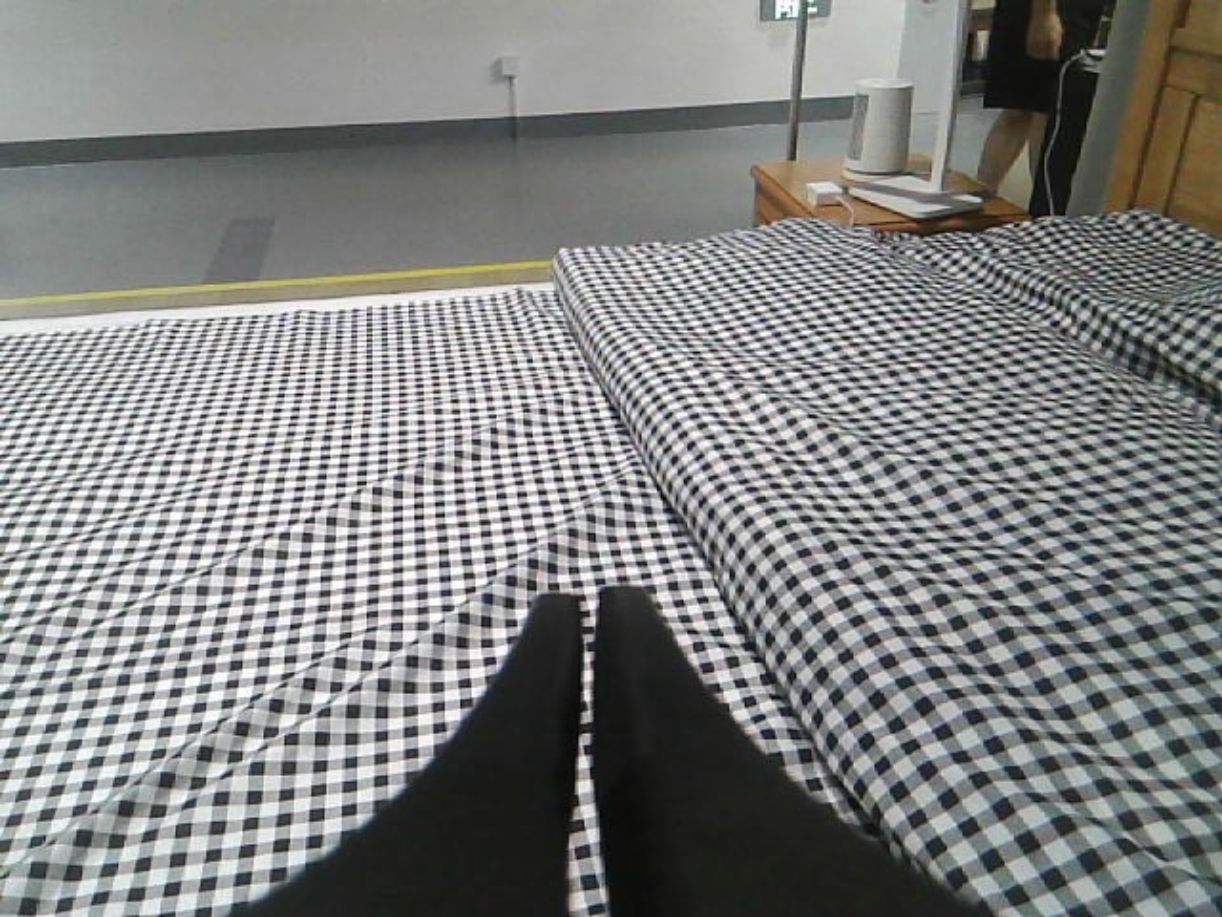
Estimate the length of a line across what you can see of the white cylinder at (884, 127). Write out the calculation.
Actual size ≈ 11.4 cm
Edge pixels: (852, 122), (909, 131)
Apparent size = √((909 - 852)² + (131 - 122)²) = 58 px
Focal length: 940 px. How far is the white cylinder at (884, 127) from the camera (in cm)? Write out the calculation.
Depth = focal length × actual size / apparent size = 940 × 11.4 / 58 = 184.8 cm
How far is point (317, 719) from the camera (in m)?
0.689
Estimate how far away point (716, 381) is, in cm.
100.1
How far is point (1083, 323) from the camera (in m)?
1.163
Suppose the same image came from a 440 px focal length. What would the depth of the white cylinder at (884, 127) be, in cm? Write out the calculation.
Depth = focal length × actual size / apparent size = 440 × 11.4 / 58 = 86.5 cm
